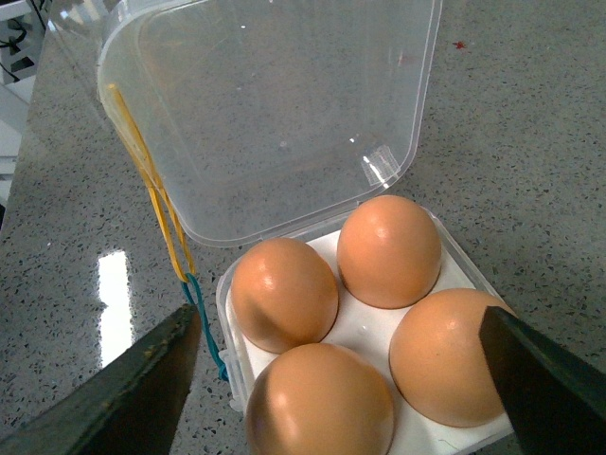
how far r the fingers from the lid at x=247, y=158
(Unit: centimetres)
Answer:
Something like 16.2 centimetres.
